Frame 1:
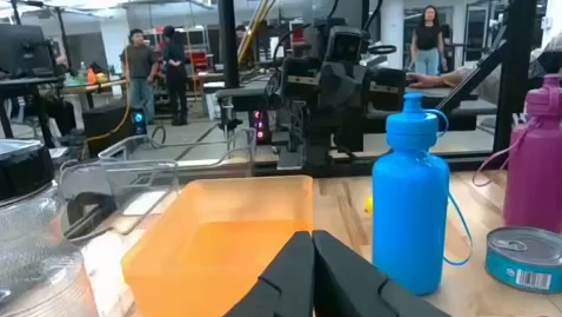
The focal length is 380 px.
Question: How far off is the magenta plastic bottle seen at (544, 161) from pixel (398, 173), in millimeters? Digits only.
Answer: 232

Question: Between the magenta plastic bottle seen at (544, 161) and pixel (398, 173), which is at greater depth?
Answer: magenta plastic bottle seen at (544, 161)

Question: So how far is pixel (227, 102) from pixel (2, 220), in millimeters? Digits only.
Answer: 1015

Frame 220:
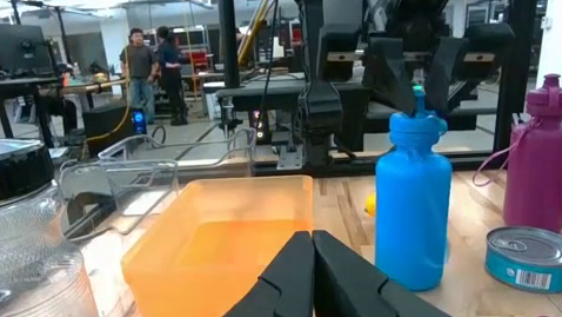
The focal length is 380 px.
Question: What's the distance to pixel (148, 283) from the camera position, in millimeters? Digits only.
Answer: 346

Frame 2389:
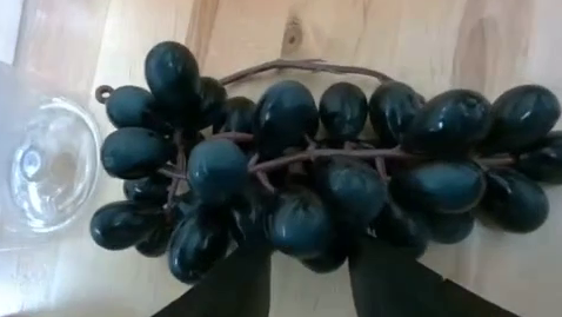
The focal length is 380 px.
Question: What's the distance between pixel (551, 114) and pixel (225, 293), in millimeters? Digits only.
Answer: 103

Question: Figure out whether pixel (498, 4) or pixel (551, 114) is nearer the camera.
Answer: pixel (551, 114)

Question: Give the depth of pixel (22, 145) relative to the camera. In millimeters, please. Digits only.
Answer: 183

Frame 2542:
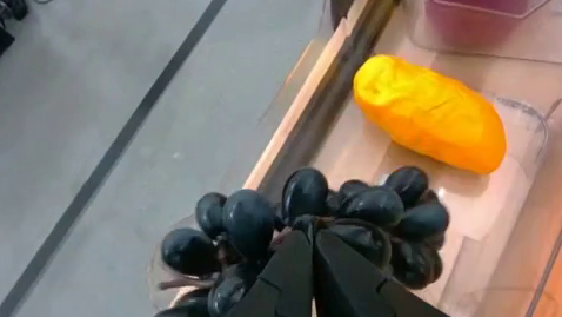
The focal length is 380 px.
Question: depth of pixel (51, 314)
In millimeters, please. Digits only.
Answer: 1332

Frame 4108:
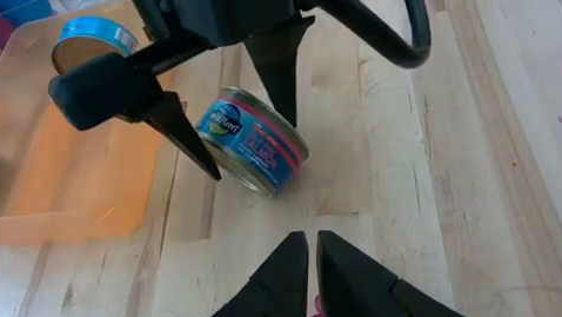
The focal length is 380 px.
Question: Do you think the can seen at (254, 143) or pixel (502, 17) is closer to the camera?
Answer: can seen at (254, 143)

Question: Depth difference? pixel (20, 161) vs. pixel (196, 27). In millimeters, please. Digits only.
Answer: 220

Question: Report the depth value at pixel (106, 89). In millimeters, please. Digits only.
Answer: 192

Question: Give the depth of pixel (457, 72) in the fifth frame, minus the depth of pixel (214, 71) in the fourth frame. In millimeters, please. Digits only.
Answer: -1266

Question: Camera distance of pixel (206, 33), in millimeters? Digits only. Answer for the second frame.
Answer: 4808

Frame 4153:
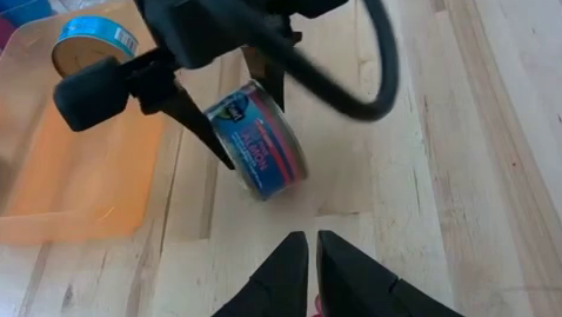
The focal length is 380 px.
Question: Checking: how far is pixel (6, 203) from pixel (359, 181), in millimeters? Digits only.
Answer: 360

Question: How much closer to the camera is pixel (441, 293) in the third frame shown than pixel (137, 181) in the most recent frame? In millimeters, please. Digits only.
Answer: 262

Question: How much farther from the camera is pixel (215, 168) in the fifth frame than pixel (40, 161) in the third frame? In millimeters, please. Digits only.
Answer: 82

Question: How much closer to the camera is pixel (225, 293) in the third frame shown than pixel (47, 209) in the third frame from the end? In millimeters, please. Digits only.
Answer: 1495

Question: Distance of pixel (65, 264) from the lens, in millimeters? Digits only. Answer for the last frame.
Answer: 334

